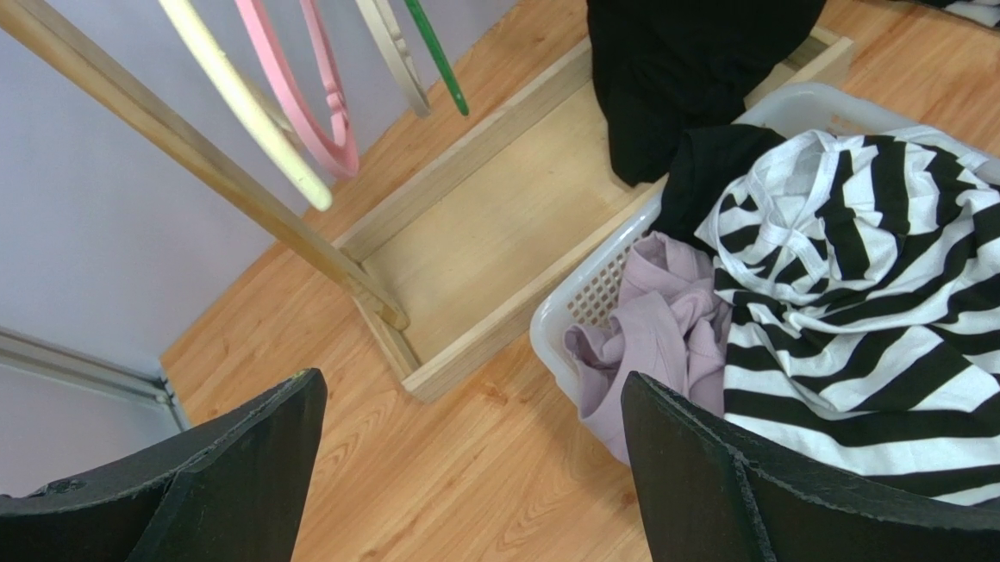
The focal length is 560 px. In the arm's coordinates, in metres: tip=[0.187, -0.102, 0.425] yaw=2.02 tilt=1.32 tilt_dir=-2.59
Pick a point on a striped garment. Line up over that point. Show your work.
Striped garment: at (860, 231)
Going straight down, the gripper lands at: (645, 517)
Offset right in the image ≈ 0.186 m
Offset up in the image ≈ 0.178 m
Image right, in the arm's axes = (cos(yaw), sin(yaw)) = (cos(2.02), sin(2.02)) = (-0.434, 0.901)
Image up, in the arm's axes = (-sin(yaw), cos(yaw)) = (-0.901, -0.434)
Move = offset right × image right + offset up × image up = 0.186 × (-0.434, 0.901) + 0.178 × (-0.901, -0.434) = (-0.241, 0.090) m
Target = tip + move = (0.187, -0.102) + (-0.241, 0.090) = (-0.054, -0.012) m
Length of the move = √((-0.241)² + 0.090²) = 0.257 m
Lined up already (within 0.02 m)? 0.257 ≥ 0.02, so no
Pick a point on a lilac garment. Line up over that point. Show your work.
Lilac garment: at (665, 337)
Going straight down, the gripper lands at: (645, 517)
Offset right in the image ≈ 0.042 m
Offset up in the image ≈ 0.116 m
Image right, in the arm's axes = (cos(yaw), sin(yaw)) = (cos(2.02), sin(2.02)) = (-0.434, 0.901)
Image up, in the arm's axes = (-sin(yaw), cos(yaw)) = (-0.901, -0.434)
Move = offset right × image right + offset up × image up = 0.042 × (-0.434, 0.901) + 0.116 × (-0.901, -0.434) = (-0.123, -0.013) m
Target = tip + move = (0.187, -0.102) + (-0.123, -0.013) = (0.064, -0.115) m
Length of the move = √((-0.123)² + (-0.013)²) = 0.124 m
Lined up already (within 0.02 m)? 0.124 ≥ 0.02, so no
